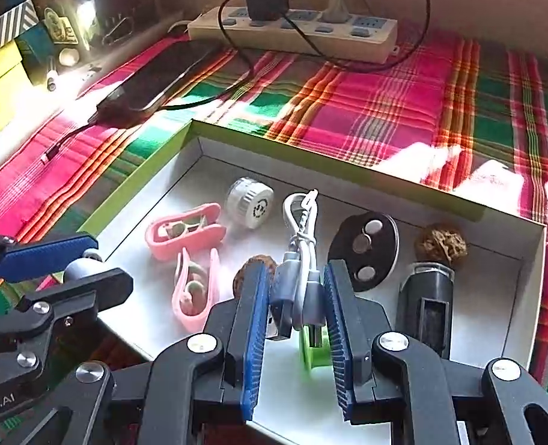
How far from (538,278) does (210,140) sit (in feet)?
0.738

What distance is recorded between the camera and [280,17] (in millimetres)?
387

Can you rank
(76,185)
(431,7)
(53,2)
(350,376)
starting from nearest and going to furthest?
(350,376), (76,185), (431,7), (53,2)

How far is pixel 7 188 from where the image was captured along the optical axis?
294 mm

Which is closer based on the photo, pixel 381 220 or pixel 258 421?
pixel 258 421

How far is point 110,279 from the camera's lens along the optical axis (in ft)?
0.488

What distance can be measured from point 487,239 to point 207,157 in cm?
20.2

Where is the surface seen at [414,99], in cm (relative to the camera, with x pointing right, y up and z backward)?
(12.3, 10.5, -29.4)

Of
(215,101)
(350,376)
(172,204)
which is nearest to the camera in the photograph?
(350,376)

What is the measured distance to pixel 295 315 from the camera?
0.112m

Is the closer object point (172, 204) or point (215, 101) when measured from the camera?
point (172, 204)

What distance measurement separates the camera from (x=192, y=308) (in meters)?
0.187

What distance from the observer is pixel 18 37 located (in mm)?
419

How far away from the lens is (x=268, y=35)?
0.376 meters

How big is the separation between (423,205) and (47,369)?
19.6 cm

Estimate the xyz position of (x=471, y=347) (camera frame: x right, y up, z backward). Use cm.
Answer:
(9.9, -6.7, -16.2)

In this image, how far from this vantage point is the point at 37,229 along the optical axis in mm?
256

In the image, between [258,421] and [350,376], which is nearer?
[350,376]

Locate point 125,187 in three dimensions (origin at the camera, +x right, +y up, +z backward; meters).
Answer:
(-0.094, 0.021, -0.220)

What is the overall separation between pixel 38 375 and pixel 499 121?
1.147 ft

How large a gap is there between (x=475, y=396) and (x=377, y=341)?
0.088ft

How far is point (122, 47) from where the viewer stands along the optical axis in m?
0.470

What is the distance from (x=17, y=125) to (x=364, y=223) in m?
0.429
